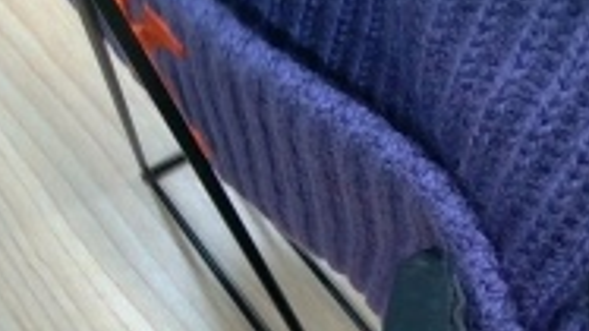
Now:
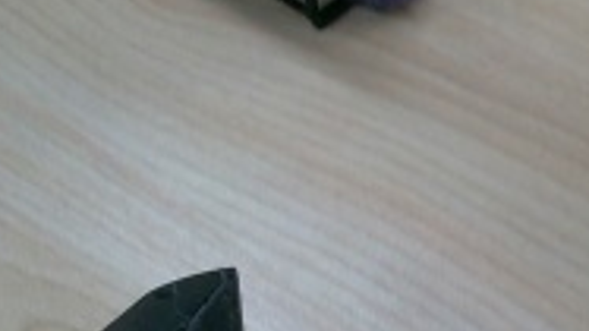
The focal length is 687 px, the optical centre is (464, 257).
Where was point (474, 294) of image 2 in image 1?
out of view
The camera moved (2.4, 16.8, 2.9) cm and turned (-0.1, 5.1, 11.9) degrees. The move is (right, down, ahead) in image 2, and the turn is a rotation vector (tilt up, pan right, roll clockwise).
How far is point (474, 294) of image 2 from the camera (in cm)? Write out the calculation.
Same point in image 1: out of view, so can't triangulate
Depth ≈ 16.4 cm
